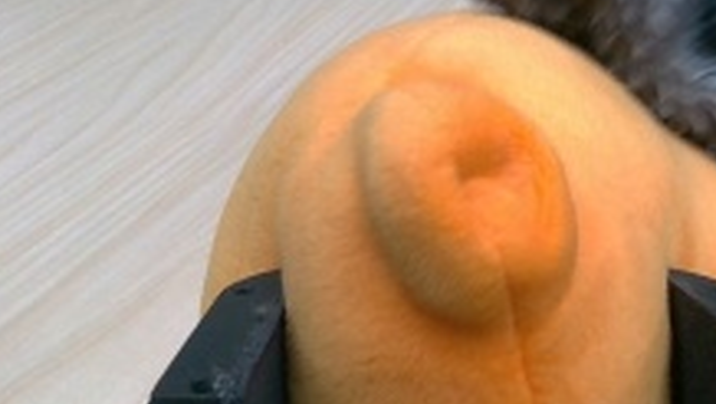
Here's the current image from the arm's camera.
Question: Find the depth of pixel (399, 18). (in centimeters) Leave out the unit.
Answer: 38.0

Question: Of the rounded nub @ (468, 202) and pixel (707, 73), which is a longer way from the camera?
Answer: pixel (707, 73)

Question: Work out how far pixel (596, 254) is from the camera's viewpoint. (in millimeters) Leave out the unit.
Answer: 80

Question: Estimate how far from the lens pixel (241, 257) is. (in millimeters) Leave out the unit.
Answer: 105

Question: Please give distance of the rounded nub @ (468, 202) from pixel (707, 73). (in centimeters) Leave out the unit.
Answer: 7.1

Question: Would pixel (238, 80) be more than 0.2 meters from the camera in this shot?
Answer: yes

